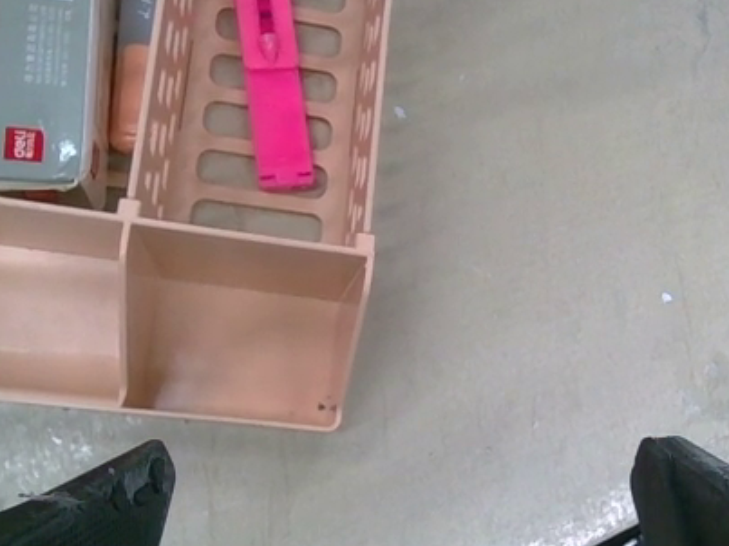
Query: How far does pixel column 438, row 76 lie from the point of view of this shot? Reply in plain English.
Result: In this image, the depth of pixel column 438, row 76 is roughly 39.5cm.
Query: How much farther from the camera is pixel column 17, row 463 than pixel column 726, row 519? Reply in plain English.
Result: The difference in camera distance, pixel column 17, row 463 minus pixel column 726, row 519, is 22.2cm.
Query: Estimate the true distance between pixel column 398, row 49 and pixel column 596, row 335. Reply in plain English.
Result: Between pixel column 398, row 49 and pixel column 596, row 335, the distance is 17.3cm.
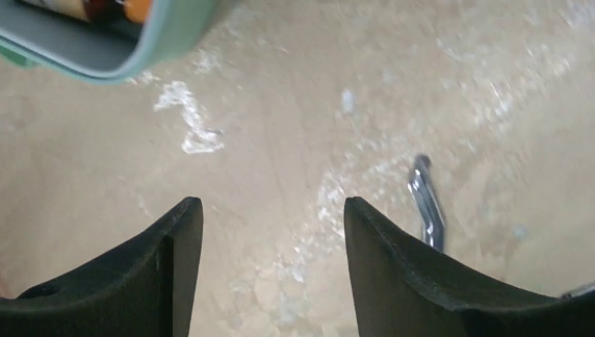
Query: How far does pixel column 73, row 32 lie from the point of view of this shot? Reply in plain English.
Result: In this image, the depth of pixel column 73, row 32 is roughly 27.0cm.
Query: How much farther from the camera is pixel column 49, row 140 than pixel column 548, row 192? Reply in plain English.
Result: The difference in camera distance, pixel column 49, row 140 minus pixel column 548, row 192, is 5.4cm.
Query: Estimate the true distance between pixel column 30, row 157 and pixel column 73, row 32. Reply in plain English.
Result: Between pixel column 30, row 157 and pixel column 73, row 32, the distance is 15.0cm.
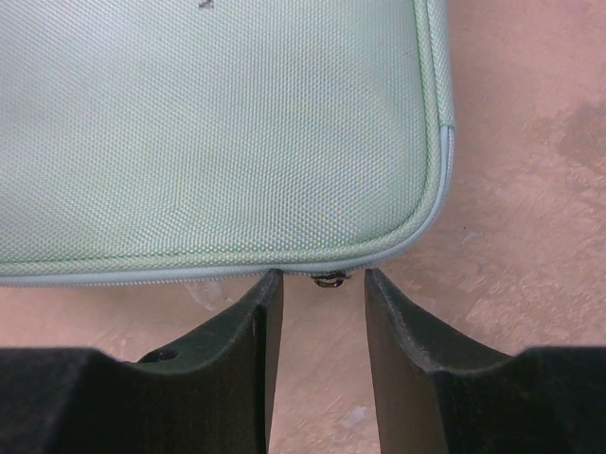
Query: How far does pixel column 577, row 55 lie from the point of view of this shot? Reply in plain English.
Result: In this image, the depth of pixel column 577, row 55 is roughly 23.6cm.
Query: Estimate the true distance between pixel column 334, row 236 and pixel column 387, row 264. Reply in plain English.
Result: Between pixel column 334, row 236 and pixel column 387, row 264, the distance is 9.1cm.
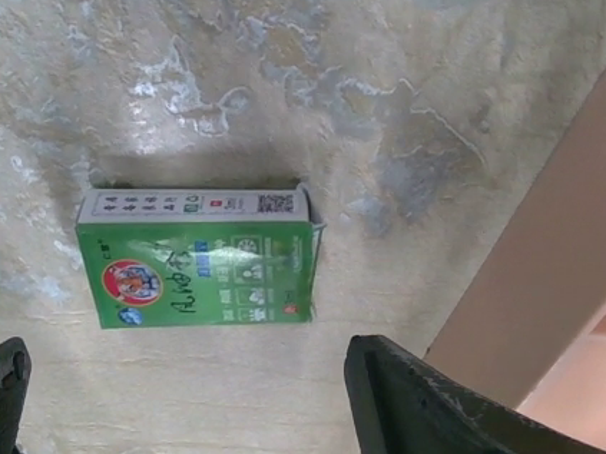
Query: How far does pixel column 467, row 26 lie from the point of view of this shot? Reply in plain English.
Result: In this image, the depth of pixel column 467, row 26 is roughly 13.6cm.
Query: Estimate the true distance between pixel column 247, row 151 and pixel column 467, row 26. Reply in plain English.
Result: Between pixel column 247, row 151 and pixel column 467, row 26, the distance is 5.5cm.
